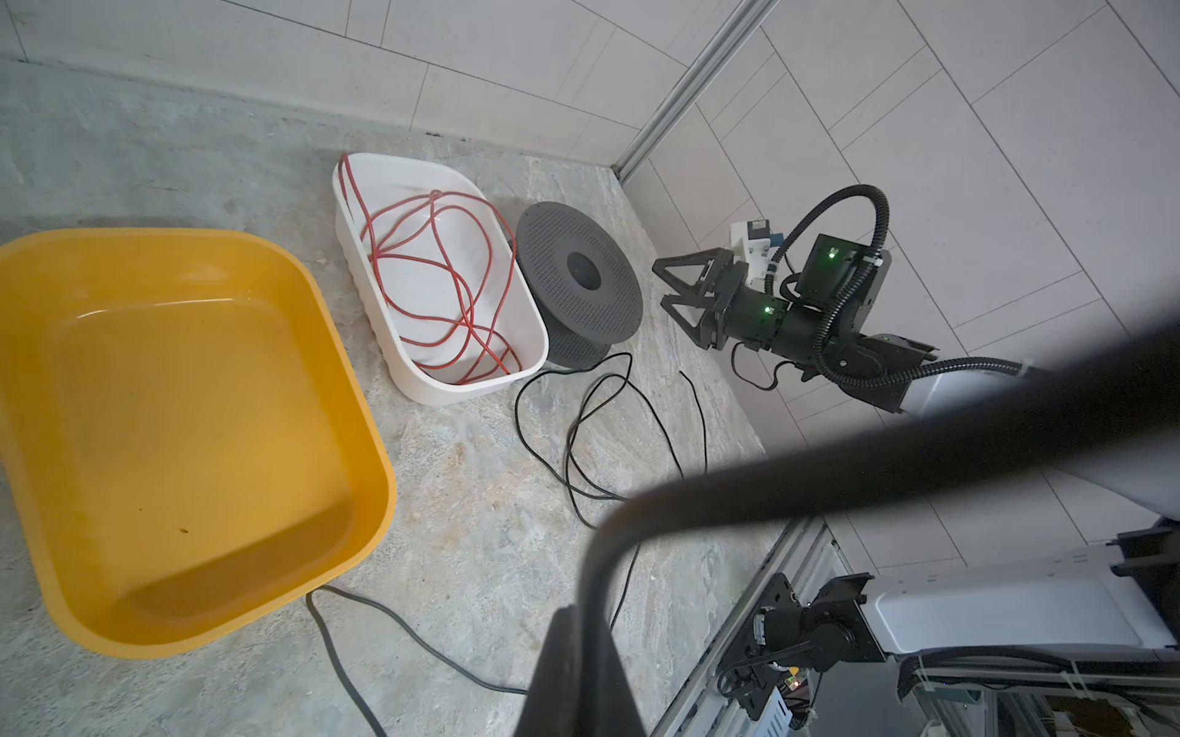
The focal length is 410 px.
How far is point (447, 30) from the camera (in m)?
0.481
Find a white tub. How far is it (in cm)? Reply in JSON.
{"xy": [391, 177], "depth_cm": 42.8}
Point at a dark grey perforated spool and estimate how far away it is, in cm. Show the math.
Position in the image: (579, 274)
Edge pixels: (522, 215), (634, 332)
Size in pixels = √((634 - 522)² + (332 - 215)²) = 162 px
True size ≈ 19.5 cm
Depth = focal length · true size / size in pixels = 410 · 19.5 / 162 = 49.4 cm
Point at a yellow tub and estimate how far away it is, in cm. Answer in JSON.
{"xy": [198, 469], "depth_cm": 28.5}
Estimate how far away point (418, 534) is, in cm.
35.5
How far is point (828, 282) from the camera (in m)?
0.414
